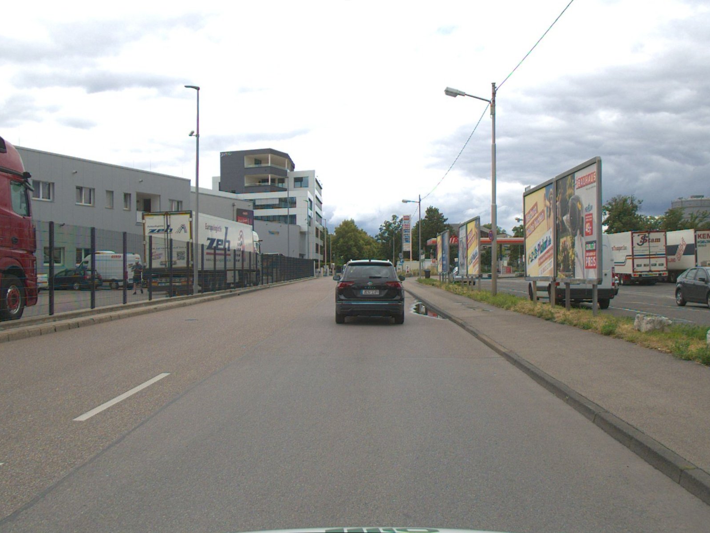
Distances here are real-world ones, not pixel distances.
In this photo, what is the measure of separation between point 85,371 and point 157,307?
13.6 meters

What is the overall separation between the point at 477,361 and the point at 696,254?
47.8m

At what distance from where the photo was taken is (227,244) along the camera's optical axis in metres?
42.6

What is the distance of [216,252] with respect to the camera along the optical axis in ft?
112

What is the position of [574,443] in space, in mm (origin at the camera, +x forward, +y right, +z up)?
(6376, 1943, -1489)

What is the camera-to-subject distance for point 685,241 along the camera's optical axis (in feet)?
181

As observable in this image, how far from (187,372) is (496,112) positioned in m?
21.9

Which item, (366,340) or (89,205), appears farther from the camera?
(89,205)

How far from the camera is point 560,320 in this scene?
1728 cm

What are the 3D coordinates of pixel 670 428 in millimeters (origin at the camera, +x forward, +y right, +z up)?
(6378, 2786, -1360)

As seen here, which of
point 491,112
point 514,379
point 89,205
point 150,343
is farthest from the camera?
point 89,205

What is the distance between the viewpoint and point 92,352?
12112 millimetres

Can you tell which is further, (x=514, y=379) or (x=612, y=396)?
(x=514, y=379)

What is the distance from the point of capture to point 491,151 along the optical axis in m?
29.2

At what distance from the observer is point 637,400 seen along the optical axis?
7.65 metres

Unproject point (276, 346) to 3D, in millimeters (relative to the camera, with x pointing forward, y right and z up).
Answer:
(13491, -1473, -1428)

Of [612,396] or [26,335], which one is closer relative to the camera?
[612,396]

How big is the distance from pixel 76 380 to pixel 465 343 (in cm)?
750

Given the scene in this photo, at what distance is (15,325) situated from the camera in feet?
47.9

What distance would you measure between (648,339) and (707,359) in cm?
281

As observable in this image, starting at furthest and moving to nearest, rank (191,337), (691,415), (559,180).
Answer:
(559,180), (191,337), (691,415)

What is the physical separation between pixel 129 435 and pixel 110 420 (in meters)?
0.64

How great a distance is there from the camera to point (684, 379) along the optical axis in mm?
8571
